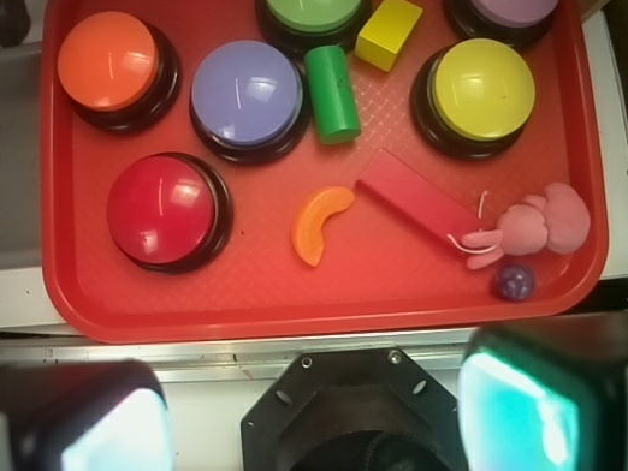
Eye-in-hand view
- the red tray located at [76, 298] distance from lens: 27.7 centimeters
- the red button located at [166, 209] distance from viewpoint: 25.7 centimeters
- measured depth of the spot at pixel [300, 281]: 28.7 centimeters
- the orange crescent located at [308, 220] depth value: 27.7 centimeters
